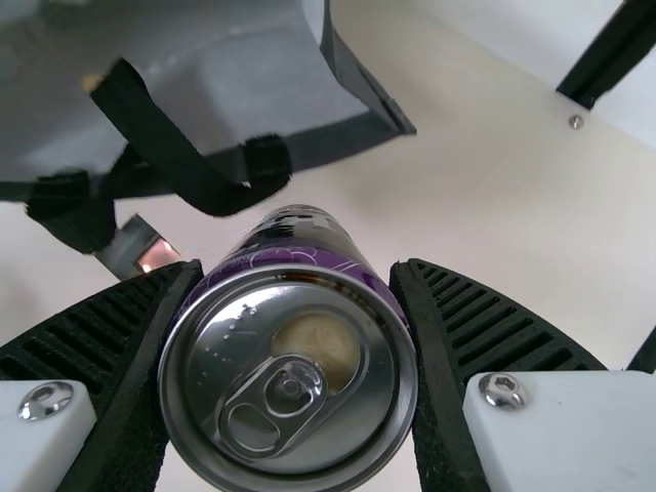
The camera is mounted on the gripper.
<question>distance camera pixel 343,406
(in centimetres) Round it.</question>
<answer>Roughly 8 centimetres.</answer>
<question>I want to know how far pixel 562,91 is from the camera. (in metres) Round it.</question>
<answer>It's about 0.41 metres away.</answer>
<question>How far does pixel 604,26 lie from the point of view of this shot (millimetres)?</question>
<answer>I'd say 332 millimetres.</answer>
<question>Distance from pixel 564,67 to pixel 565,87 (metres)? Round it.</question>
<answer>About 0.02 metres apart.</answer>
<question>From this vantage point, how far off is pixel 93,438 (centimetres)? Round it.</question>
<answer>6 centimetres or so.</answer>
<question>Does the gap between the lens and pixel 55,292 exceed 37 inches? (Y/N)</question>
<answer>N.</answer>
